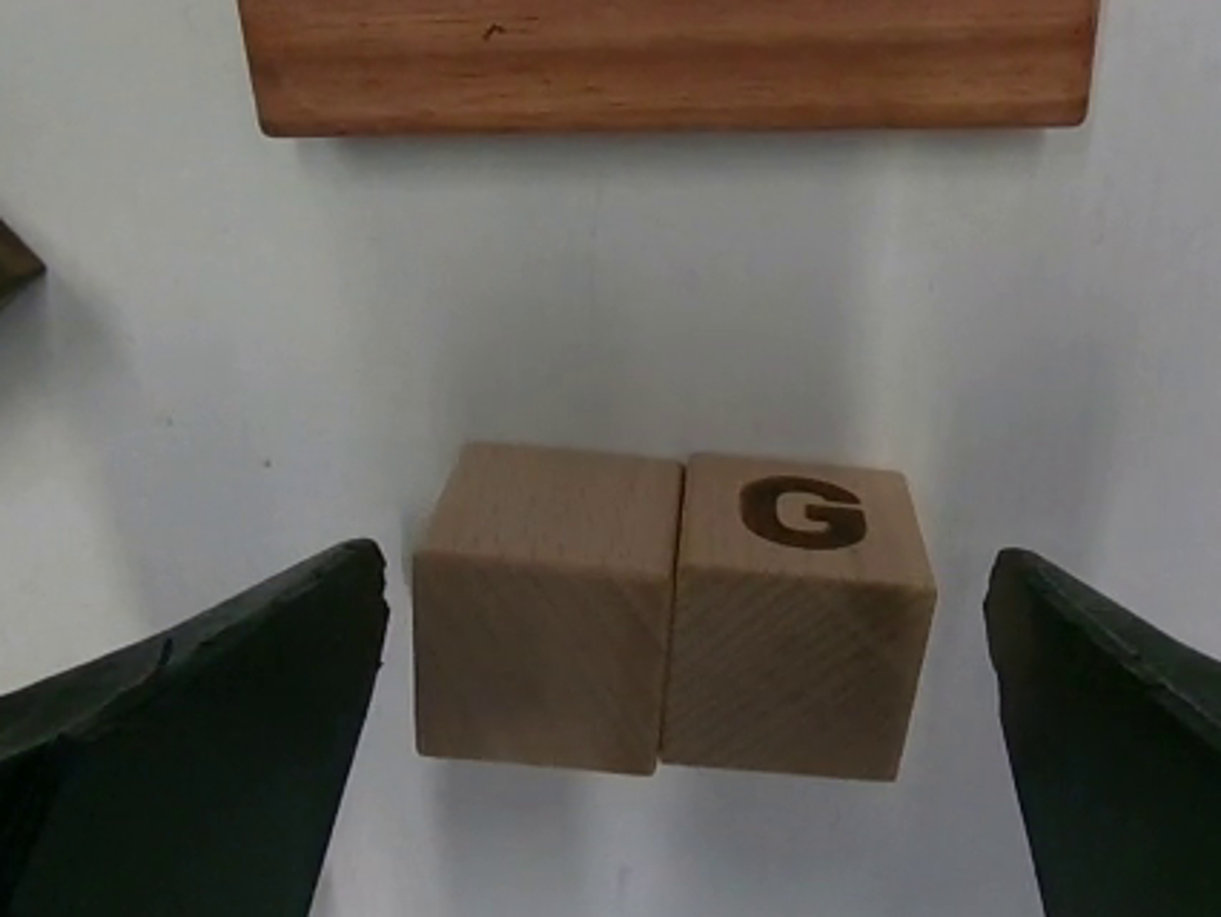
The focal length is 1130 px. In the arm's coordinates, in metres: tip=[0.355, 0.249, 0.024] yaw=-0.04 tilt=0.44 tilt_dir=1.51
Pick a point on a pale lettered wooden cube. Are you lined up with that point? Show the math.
Pale lettered wooden cube: at (803, 586)
Where the gripper would land: (682, 569)
Error right in the image ≈ 0.015 m
Error up in the image ≈ 0.011 m
Image right, in the arm's axes = (cos(yaw), sin(yaw)) = (cos(-0.04), sin(-0.04)) = (0.999, -0.040)
Image up, in the arm's axes = (-sin(yaw), cos(yaw)) = (0.040, 0.999)
Move = error right * image right + error up * image up = 0.015 * (0.999, -0.040) + 0.011 * (0.040, 0.999) = (0.015, 0.010) m
Goal = tip + move = (0.355, 0.249) + (0.015, 0.010) = (0.370, 0.259) m
Length of the move = sqrt(0.015^2 + 0.010^2) = 0.018 m
Lined up (within 0.02 m)? 0.018 < 0.02, so yes
